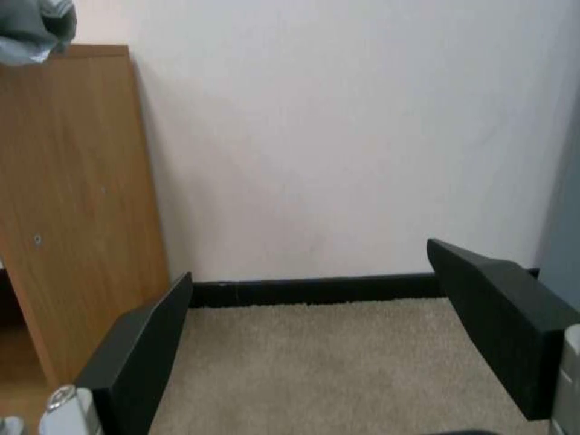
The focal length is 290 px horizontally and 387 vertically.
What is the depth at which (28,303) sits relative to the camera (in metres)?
0.318

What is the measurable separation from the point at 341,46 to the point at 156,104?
356 mm

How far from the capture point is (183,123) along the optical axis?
0.569 metres

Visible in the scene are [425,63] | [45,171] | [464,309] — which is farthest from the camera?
[425,63]

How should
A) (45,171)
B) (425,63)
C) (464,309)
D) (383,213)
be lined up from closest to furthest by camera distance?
1. (464,309)
2. (45,171)
3. (425,63)
4. (383,213)

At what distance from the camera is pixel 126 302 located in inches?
19.68

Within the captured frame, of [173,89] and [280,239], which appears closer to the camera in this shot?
[173,89]

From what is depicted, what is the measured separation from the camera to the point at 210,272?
67.2cm

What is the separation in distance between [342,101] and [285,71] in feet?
0.376

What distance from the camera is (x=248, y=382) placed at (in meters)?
0.546

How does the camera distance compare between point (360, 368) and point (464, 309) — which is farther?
point (360, 368)

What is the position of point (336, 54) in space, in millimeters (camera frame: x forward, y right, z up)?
(529, 82, 223)

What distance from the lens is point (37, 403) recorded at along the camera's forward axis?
440 mm

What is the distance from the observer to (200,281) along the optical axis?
680 millimetres

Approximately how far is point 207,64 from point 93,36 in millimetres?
207

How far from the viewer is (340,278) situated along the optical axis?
2.210 ft

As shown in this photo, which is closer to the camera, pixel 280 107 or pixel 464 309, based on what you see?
pixel 464 309

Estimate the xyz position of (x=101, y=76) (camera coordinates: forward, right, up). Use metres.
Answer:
(0.443, -0.290, 0.163)

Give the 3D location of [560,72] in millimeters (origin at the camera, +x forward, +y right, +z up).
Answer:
(530, 493, 199)

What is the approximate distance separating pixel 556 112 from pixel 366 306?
0.466m

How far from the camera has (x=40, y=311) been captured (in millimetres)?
330

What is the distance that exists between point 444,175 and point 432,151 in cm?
5.0

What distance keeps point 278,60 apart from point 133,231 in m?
0.352
